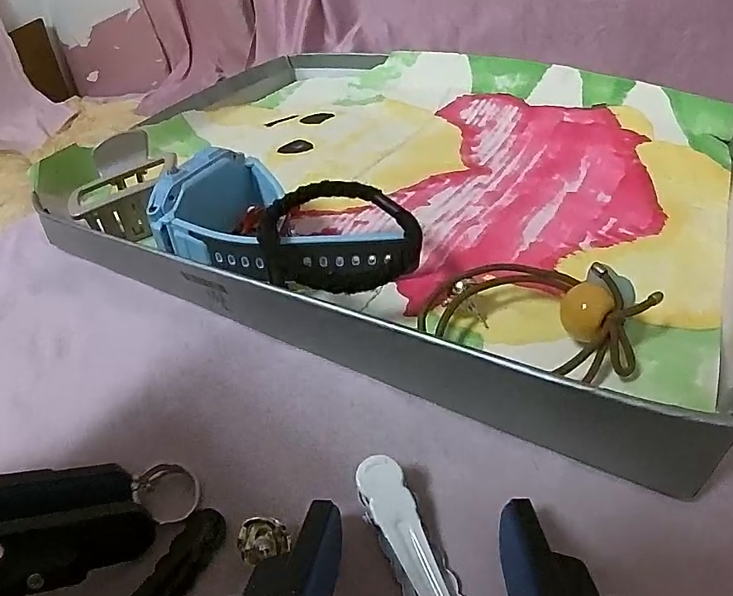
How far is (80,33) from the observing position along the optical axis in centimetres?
182.0

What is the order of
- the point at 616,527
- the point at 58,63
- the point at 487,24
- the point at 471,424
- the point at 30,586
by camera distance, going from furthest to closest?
1. the point at 58,63
2. the point at 487,24
3. the point at 471,424
4. the point at 616,527
5. the point at 30,586

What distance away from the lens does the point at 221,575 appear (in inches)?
4.48

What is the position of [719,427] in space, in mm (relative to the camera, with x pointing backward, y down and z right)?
(-88, 25, 76)

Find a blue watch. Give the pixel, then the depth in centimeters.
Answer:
(213, 201), 20.6 centimeters

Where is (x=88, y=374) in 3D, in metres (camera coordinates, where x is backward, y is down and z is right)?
(-0.177, 0.026, -0.110)

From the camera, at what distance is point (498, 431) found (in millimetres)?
135

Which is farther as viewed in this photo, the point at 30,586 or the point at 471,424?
the point at 471,424

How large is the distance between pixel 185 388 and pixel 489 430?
101 millimetres

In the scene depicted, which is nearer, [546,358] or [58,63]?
[546,358]

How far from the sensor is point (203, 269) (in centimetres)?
15.8

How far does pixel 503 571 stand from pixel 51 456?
0.501ft

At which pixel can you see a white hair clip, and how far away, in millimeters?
[424, 577], 106 millimeters

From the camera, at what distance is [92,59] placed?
1.88 metres

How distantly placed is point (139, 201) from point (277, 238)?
4.13 inches

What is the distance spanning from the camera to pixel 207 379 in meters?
0.17

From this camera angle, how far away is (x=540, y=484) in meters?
0.12

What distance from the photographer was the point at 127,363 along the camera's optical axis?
177mm

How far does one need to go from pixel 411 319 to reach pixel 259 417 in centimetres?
6.0
